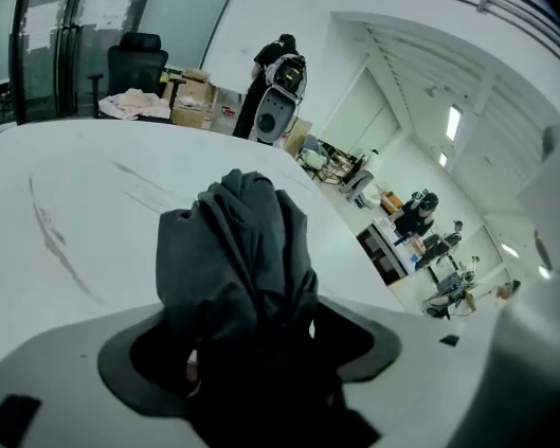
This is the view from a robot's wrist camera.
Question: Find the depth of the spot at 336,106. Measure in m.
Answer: That's 2.471 m.

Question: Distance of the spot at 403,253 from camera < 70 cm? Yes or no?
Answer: no

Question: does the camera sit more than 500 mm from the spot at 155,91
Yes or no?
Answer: yes

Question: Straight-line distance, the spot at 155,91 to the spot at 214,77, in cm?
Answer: 66.0 cm

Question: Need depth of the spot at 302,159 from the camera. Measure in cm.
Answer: I'd estimate 269.4 cm.

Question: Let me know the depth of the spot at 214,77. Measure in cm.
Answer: Estimated at 119.6 cm.

